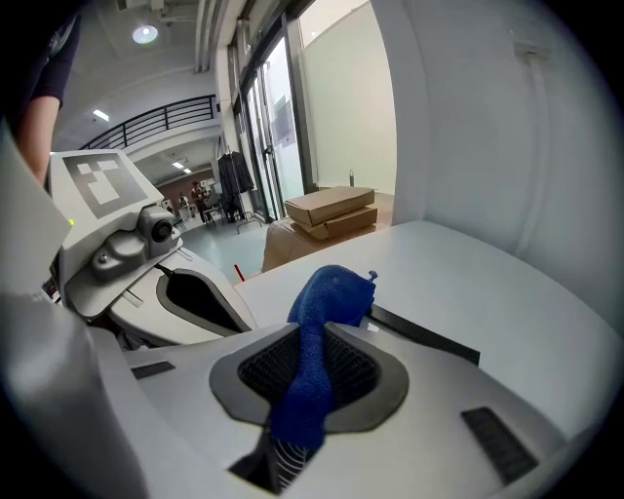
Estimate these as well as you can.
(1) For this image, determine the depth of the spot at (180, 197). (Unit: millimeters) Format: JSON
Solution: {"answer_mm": 2891}
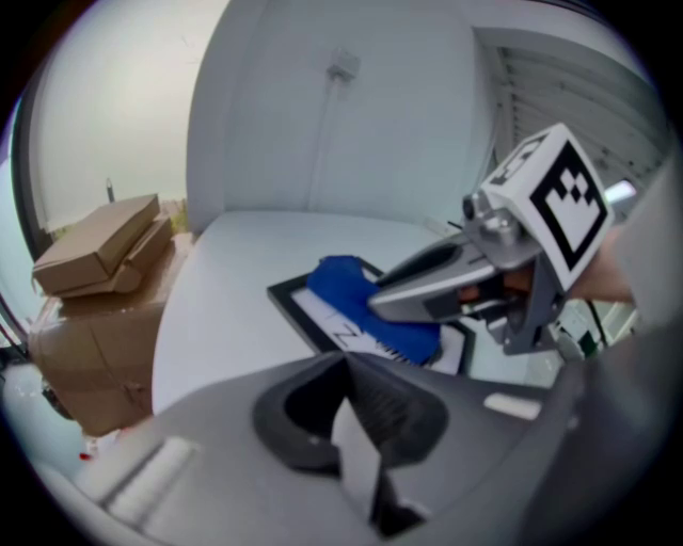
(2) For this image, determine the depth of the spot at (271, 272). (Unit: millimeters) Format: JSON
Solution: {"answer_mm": 195}
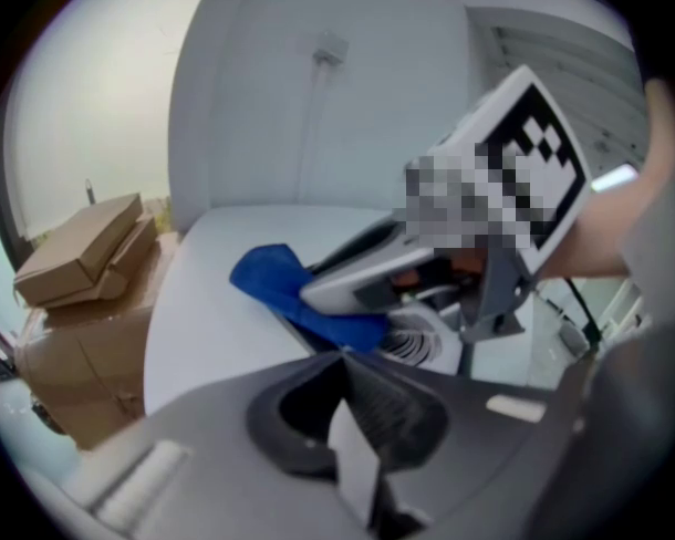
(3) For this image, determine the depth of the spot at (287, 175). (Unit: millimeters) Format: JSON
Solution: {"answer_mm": 431}
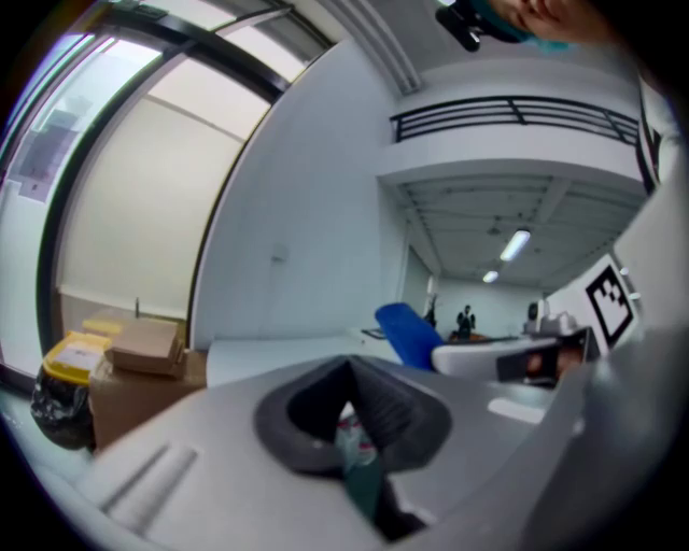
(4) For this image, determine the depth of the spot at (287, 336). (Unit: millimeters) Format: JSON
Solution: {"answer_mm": 935}
